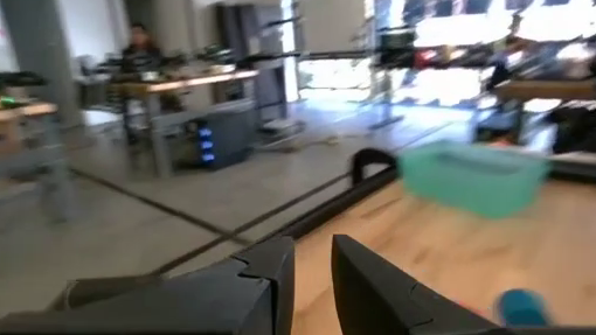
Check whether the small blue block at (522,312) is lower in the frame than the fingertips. yes
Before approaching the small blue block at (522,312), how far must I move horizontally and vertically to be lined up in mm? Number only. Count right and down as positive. +199, +154
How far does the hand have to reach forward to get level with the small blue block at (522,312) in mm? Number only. 168
